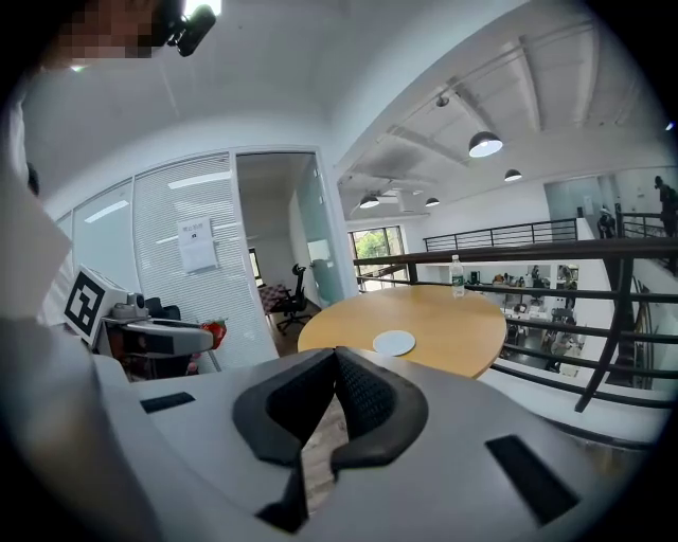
the paper notice depth	3.7 feet
estimated 3D distance, the surface at (283, 199) to the surface at (282, 291)	9.1 feet
point-to-point distance the surface at (426, 372)–the surface at (483, 281)	24.1 feet
